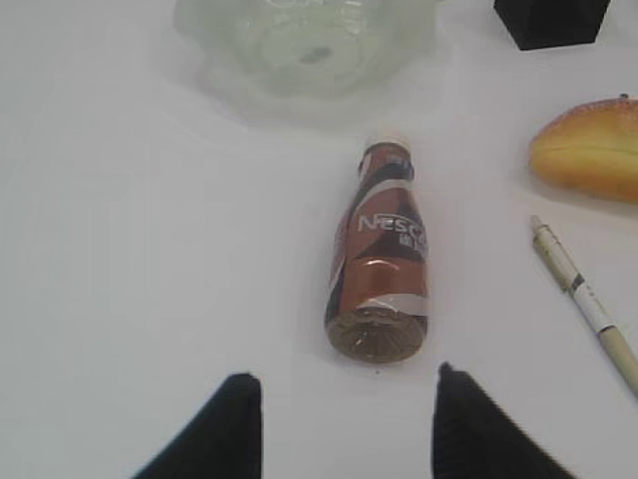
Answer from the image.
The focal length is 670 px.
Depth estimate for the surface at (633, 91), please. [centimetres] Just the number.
55.6

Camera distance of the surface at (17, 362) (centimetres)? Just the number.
39.2

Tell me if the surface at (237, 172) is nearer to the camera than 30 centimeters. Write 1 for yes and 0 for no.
0

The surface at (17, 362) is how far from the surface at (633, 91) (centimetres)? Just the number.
50.3

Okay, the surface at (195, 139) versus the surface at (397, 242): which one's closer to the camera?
surface at (397, 242)

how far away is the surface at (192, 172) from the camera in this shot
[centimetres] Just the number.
49.0

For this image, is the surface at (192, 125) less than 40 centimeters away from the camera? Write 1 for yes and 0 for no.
0

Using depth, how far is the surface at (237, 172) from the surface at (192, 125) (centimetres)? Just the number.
6.2

